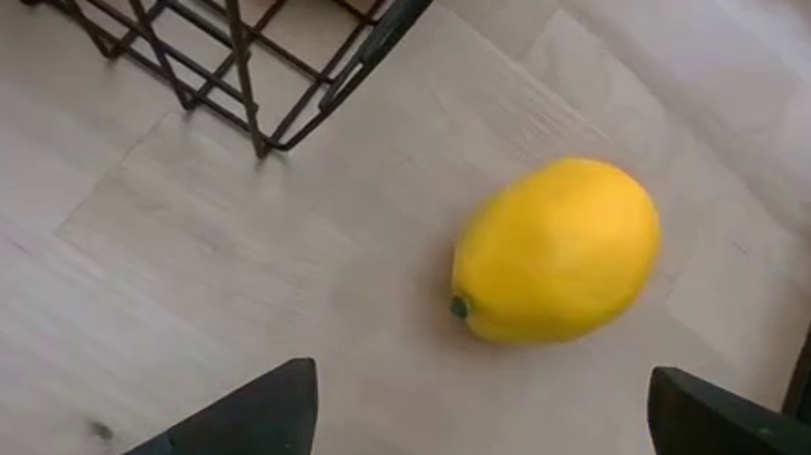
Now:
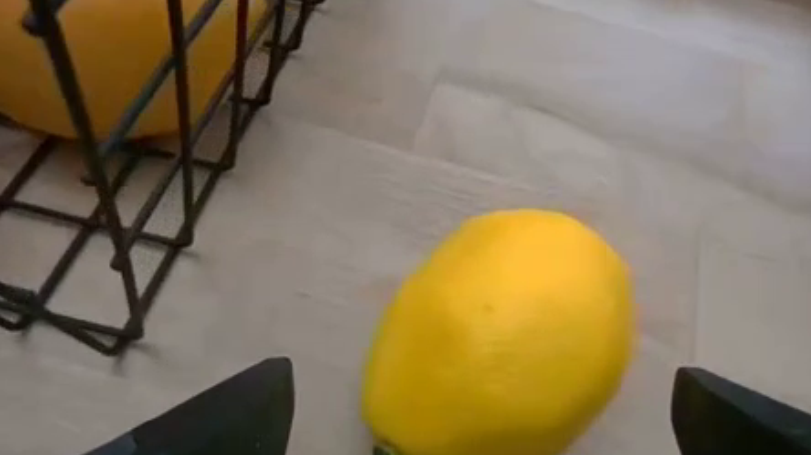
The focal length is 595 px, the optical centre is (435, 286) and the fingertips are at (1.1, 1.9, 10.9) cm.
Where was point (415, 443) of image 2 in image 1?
[490, 303]
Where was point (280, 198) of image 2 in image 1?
[408, 64]
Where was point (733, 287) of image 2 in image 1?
[711, 263]
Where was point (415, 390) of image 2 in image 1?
[503, 270]
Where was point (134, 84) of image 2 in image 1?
out of view
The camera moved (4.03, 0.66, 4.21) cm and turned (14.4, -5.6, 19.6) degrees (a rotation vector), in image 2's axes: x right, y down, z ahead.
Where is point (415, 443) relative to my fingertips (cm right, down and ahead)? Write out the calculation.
Match in image 1: (490, 303)
Lens distortion: small
With the camera's turn undone = (490, 303) rotated by (-14.4, 5.6, -19.6) degrees = (581, 424)
Parallax in x = 581 - 415 = 166 px
Pixels from centre = 581 - 435 = 146 px
Depth = (focal length * move right - pixels from centre * move ahead) / parallax = (595 * 4.03 - 146 * 4.21) / 166 = (2397.85 - 614.66) / 166 = 1783.19 / 166 = 10.7 cm
Right of the camera = (x - centre x) * depth / focal length = (415 - 435) * 10.7 / 595 = -0.4 cm
Down from the camera = (y - centre y) * depth / focal length = (443 - 286) * 10.7 / 595 = 2.8 cm
From the fingertips = (right, down, depth) - fingertips = (-0.4, 2.8, 10.7) - (1.1, 1.9, 10.9) = (-1.5, 0.9, -0.2) cm
Would closing now pinch that exact spot? yes
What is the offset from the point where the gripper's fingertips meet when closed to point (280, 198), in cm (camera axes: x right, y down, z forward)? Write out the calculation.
Match in image 1: (408, 64)
Lens distortion: small
With the camera's turn undone = (408, 64) rotated by (-14.4, 5.6, -19.6) degrees = (421, 231)
Parallax in x = 421 - 280 = 141 px
Pixels from centre = 421 - 435 = -14 px
Depth = (focal length * move right - pixels from centre * move ahead) / parallax = (595 * 4.03 - (-14) * 4.21) / 141 = (2397.85 - (-58.94)) / 141 = 2456.79 / 141 = 17.4 cm
Right of the camera = (x - centre x) * depth / focal length = (280 - 435) * 17.4 / 595 = -4.5 cm
Down from the camera = (y - centre y) * depth / focal length = (198 - 286) * 17.4 / 595 = -2.6 cm
From the fingertips = (right, down, depth) - fingertips = (-4.5, -2.6, 17.4) - (1.1, 1.9, 10.9) = (-5.6, -4.5, 6.5) cm
Would closing now pinch that exact spot? no
